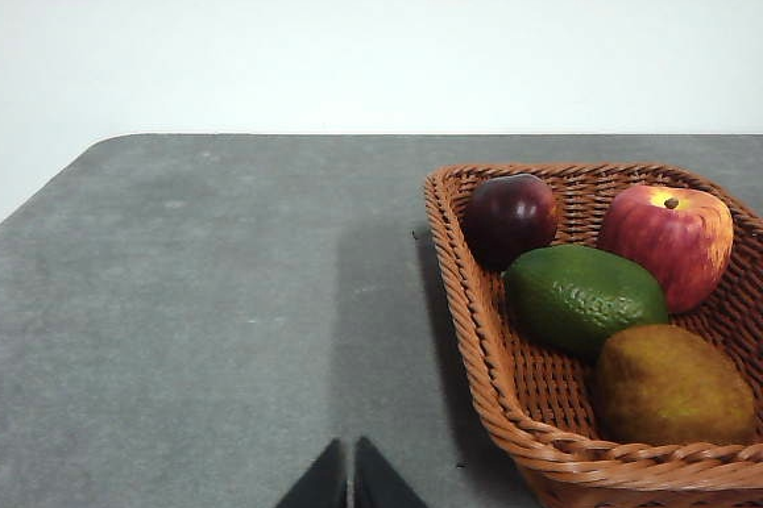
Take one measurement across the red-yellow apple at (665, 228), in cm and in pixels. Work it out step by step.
True size ≈ 7.1 cm
Endpoints: (624, 191), (720, 278)
Size in pixels = √((720 − 624)² + (278 − 191)²) = 130 px
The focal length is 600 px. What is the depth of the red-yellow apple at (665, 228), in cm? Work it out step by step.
Distance from the camera = focal length × true size ÷ size in pixels = 600 × 7.1 ÷ 130 = 32.8 cm
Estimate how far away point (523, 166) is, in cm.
42.9
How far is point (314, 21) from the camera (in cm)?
63.7
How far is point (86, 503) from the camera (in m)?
0.256
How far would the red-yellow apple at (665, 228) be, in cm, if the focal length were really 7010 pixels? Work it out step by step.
Distance from the camera = focal length × true size ÷ size in pixels = 7010 × 7.1 ÷ 130 = 382.9 cm
